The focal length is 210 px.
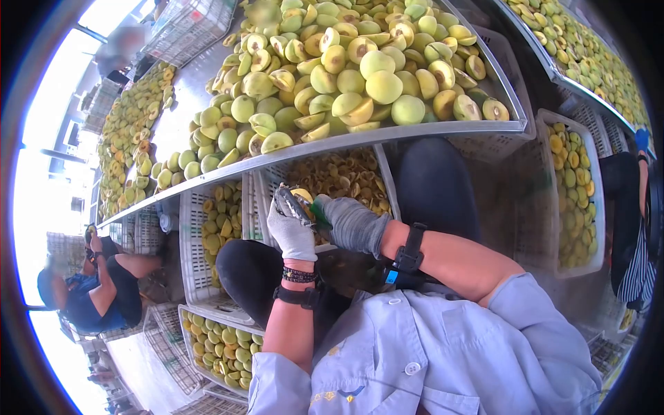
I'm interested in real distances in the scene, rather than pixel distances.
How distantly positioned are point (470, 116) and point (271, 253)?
1.446 ft

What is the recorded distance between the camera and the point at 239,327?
1.762 feet

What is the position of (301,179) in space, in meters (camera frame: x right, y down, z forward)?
(-0.123, -0.115, 0.691)

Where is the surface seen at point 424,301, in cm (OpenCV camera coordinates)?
(11.2, 11.4, 24.6)

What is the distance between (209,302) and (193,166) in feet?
1.657

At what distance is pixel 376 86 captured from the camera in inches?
11.39

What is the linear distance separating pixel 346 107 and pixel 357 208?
163mm

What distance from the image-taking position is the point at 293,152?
34.7 cm

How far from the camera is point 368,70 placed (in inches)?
11.32

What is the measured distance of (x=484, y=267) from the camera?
0.728ft

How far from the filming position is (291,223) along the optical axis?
30.7 centimetres

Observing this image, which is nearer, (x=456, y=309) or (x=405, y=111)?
(x=456, y=309)

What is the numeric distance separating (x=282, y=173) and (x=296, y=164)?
0.196ft

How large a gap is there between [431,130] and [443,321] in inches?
10.62

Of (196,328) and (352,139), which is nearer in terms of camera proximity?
(352,139)

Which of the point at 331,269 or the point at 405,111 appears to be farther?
the point at 331,269

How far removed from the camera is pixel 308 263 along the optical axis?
0.316 meters

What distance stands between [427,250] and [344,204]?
13.7 cm

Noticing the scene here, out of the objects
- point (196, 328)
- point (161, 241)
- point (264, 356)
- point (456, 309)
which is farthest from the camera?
point (161, 241)

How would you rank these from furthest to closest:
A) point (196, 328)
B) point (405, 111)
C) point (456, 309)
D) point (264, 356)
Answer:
point (196, 328)
point (405, 111)
point (264, 356)
point (456, 309)

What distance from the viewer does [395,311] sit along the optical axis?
24.3 cm

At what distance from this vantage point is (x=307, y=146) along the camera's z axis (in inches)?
13.41

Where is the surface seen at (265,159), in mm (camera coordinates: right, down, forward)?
(-134, -99, 363)
